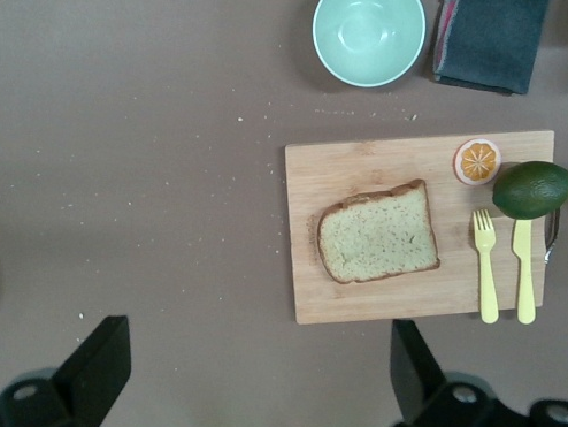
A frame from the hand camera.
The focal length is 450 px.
Depth aside, aligning with the wooden cutting board seen at (325,172) needs a move of 0.05 m right and 0.01 m up.
Measured along the approach axis, the fingertips are short of the wooden cutting board seen at (325,172) by 0.38 m.
